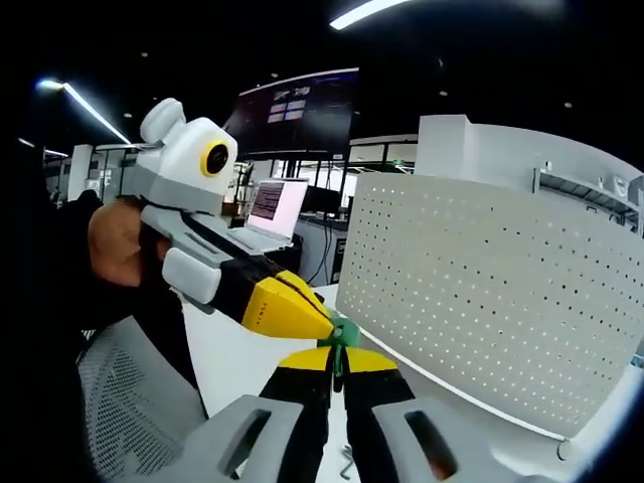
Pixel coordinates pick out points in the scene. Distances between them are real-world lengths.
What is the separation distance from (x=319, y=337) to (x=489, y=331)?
312 millimetres

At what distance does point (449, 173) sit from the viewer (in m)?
2.343

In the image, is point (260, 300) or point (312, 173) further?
point (312, 173)

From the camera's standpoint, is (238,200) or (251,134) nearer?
(251,134)

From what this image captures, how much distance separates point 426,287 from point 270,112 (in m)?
0.798

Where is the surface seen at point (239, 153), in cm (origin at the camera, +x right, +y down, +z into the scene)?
(-38.6, -38.9, 77.1)

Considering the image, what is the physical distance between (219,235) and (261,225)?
75.8 cm

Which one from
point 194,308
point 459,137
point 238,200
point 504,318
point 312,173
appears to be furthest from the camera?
point 312,173

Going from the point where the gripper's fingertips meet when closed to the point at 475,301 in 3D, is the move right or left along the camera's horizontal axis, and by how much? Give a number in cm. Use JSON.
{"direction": "right", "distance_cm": 22.0}

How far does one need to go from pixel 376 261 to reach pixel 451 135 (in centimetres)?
280.5

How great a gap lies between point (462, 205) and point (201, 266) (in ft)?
1.167

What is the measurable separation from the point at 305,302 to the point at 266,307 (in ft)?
0.074

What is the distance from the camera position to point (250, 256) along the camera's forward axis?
130 mm

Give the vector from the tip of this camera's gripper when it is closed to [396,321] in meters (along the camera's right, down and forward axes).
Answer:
(0.121, 0.099, 0.278)

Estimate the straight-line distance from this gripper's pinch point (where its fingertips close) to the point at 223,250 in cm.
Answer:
9.9

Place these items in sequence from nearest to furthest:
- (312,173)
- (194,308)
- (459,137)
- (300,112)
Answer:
(194,308) → (300,112) → (459,137) → (312,173)

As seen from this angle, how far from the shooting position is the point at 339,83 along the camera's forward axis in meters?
0.559

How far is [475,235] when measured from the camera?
28.4 centimetres

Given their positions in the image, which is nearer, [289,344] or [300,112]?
[289,344]

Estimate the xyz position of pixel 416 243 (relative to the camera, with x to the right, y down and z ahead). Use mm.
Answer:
(154, -7, 374)

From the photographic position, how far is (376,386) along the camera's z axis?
67mm

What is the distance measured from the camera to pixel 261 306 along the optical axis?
0.094m

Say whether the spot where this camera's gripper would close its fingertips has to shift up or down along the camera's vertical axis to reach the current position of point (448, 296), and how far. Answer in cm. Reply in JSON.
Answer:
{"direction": "down", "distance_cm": 3.0}

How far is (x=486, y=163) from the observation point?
2051 mm

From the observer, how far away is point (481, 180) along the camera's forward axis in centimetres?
213.2

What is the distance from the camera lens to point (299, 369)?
3.01 inches

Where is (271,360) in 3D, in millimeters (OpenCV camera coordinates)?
(-112, 209, 340)
